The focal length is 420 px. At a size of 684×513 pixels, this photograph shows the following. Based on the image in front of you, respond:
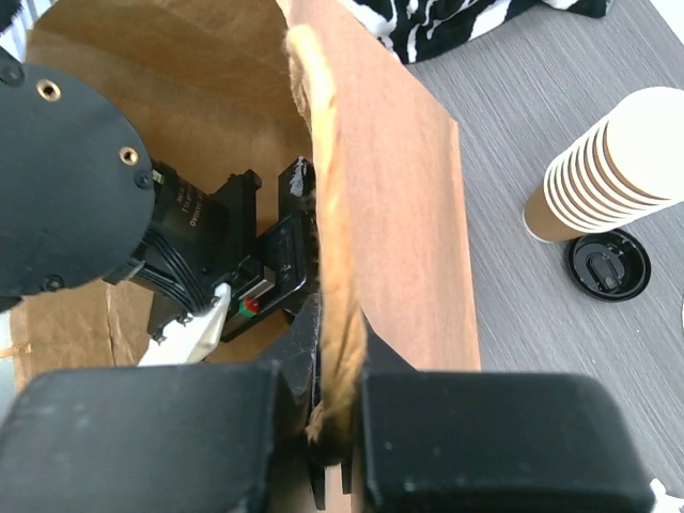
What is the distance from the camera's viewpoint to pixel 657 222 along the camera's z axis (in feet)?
1.631

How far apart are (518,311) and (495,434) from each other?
483mm

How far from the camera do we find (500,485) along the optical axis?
30 millimetres

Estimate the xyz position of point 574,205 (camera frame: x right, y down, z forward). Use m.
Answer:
(0.210, -0.046, 0.378)

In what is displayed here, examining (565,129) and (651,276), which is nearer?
(651,276)

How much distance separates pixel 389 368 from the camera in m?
0.084

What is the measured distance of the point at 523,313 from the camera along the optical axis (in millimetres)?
473

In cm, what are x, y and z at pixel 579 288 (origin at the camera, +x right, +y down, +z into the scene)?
(26.2, 3.6, 46.2)

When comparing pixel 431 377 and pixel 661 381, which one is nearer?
pixel 431 377

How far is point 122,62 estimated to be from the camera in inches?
10.00

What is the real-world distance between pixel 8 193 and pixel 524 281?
481 mm

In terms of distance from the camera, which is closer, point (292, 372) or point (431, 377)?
point (431, 377)

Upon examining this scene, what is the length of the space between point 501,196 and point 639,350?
22.9cm

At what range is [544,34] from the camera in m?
0.561

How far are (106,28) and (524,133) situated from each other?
46.9 cm

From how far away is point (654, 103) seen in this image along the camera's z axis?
0.310m

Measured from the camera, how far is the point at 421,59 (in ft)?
1.799
